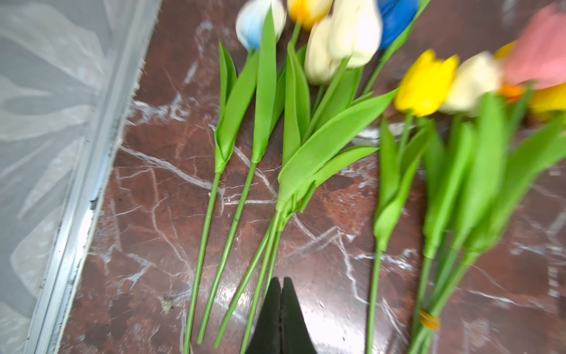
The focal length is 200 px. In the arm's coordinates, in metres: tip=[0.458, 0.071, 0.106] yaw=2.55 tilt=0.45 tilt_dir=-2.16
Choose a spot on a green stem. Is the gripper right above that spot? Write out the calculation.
Green stem: pixel (217, 175)
Going straight down, the gripper lands at: (280, 234)
Error right in the image ~ -0.058 m
Error up in the image ~ 0.052 m
Image right, in the arm's axes = (cos(yaw), sin(yaw)) = (cos(2.55), sin(2.55)) = (-0.830, 0.558)
Image up, in the arm's axes = (-sin(yaw), cos(yaw)) = (-0.558, -0.830)
Move = error right * image right + error up * image up = -0.058 * (-0.830, 0.558) + 0.052 * (-0.558, -0.830) = (0.019, -0.076) m
Goal = tip + move = (0.458, 0.071) + (0.019, -0.076) = (0.477, -0.005) m
Length of the move = sqrt(0.019**2 + (-0.076)**2) = 0.078 m
Lined up (within 0.02 m)? 0.078 >= 0.02, so no
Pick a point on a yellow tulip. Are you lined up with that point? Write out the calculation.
Yellow tulip: pixel (427, 81)
Going straight down, the gripper lands at: (280, 234)
Error right in the image ~ 0.114 m
Error up in the image ~ 0.117 m
Image right, in the arm's axes = (cos(yaw), sin(yaw)) = (cos(2.55), sin(2.55)) = (-0.830, 0.558)
Image up, in the arm's axes = (-sin(yaw), cos(yaw)) = (-0.558, -0.830)
Move = error right * image right + error up * image up = 0.114 * (-0.830, 0.558) + 0.117 * (-0.558, -0.830) = (-0.160, -0.033) m
Goal = tip + move = (0.458, 0.071) + (-0.160, -0.033) = (0.298, 0.038) m
Length of the move = sqrt((-0.160)**2 + (-0.033)**2) = 0.163 m
Lined up (within 0.02 m)? 0.163 >= 0.02, so no
